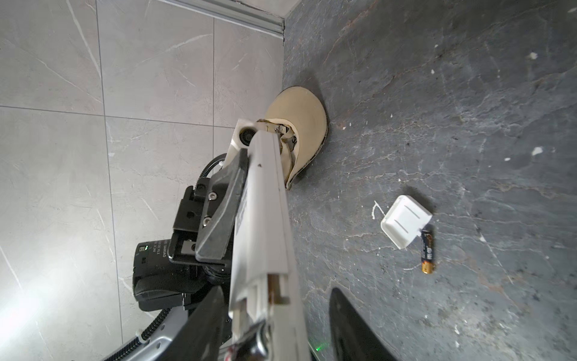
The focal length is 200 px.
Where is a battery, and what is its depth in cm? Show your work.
Location: (427, 250)
Edge pixels: (427, 230), (427, 273)
Apparent size = 273 - 230 = 43 px
Physical size ≈ 4.5 cm
Depth = focal length * physical size / apparent size = 200 * 4.5 / 43 = 20.9 cm
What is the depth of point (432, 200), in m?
0.22
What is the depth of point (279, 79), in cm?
64.8
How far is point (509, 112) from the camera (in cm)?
16.9
